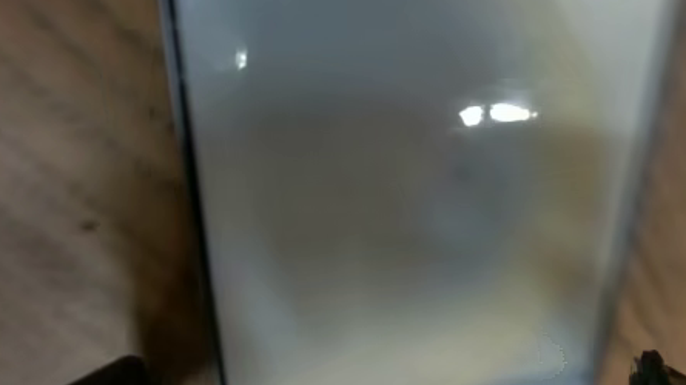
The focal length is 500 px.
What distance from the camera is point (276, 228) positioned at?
3.79 inches

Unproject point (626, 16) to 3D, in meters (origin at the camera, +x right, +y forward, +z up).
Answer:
(0.050, 0.084, 0.031)

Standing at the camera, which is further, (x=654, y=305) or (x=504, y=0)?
(x=654, y=305)

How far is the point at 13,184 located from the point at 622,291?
12.1 cm

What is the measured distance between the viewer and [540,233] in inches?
3.89

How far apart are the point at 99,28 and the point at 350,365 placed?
78 millimetres

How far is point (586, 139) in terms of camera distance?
92mm

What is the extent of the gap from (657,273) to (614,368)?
0.026m

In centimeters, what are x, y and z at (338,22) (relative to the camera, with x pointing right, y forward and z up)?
(-0.1, 8.4, 2.8)

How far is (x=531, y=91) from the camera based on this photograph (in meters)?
0.089

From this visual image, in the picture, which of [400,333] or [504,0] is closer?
[504,0]

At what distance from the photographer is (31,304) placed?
10.0cm

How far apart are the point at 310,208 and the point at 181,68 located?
32 mm

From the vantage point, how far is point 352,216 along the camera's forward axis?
96mm

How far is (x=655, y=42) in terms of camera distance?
0.086 meters

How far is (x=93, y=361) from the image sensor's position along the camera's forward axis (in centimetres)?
10.5

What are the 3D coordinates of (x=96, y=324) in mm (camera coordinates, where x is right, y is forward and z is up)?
(-48, 102, -26)

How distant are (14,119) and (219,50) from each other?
1.39 inches

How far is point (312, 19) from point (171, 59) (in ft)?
0.077

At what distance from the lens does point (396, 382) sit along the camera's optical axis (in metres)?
0.110
